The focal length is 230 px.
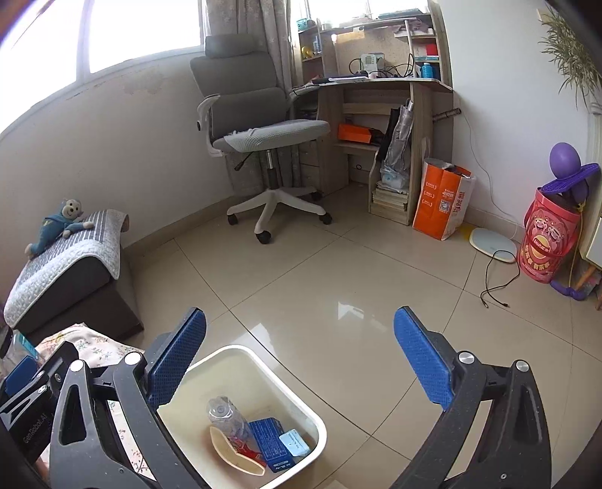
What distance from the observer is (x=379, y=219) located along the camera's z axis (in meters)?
1.142

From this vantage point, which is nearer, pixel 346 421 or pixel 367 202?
pixel 346 421

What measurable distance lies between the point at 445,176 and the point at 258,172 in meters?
1.029

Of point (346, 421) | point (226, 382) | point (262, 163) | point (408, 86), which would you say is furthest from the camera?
point (262, 163)

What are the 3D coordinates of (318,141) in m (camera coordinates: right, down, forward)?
(0.103, -0.612, 1.263)

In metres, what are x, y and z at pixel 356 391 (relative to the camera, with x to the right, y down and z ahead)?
(0.136, 0.358, 0.482)

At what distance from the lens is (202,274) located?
924 millimetres

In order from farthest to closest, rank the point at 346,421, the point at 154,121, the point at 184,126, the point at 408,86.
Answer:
the point at 184,126 → the point at 154,121 → the point at 408,86 → the point at 346,421

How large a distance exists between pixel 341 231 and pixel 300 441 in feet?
2.961

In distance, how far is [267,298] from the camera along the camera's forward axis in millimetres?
783

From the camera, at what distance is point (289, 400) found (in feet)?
0.850

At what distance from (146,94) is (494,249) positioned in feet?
6.132

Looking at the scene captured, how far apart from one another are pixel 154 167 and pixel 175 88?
0.459 meters

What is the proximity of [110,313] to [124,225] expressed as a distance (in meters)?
0.513

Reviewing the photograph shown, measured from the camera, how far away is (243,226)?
4.033ft

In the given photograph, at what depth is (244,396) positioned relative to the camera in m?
0.356

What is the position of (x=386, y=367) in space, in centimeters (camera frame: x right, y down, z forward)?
(22.2, 31.8, 52.1)

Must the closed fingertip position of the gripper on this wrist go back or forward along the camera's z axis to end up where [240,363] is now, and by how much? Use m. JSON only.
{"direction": "forward", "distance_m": 0.204}

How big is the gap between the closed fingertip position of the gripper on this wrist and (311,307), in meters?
0.623

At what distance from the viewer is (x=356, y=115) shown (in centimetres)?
128.8

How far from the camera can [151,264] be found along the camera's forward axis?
3.401ft

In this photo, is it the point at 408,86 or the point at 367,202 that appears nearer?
the point at 408,86

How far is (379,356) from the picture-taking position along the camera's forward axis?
551mm

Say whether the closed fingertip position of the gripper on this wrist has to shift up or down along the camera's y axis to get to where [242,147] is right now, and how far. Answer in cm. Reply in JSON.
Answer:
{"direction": "up", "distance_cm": 41.1}

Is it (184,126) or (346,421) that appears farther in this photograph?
(184,126)

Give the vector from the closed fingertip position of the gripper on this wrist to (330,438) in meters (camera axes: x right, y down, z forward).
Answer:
(0.064, 0.397, 0.260)

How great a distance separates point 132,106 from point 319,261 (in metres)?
1.222
